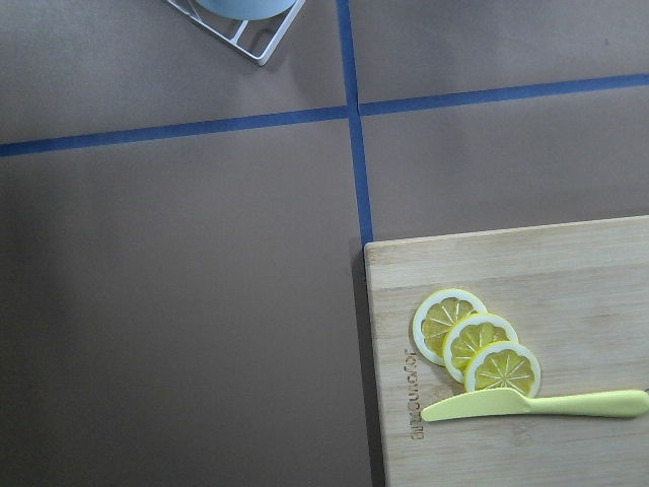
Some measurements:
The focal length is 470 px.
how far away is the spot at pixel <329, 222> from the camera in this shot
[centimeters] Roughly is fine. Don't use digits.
Thirty-eight centimetres.
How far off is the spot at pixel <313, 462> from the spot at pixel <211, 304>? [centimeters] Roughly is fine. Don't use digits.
Fifteen centimetres.
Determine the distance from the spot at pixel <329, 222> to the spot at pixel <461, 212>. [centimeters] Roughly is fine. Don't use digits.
Eleven centimetres.
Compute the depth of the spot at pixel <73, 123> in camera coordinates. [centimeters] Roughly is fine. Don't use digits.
Thirty-eight centimetres.
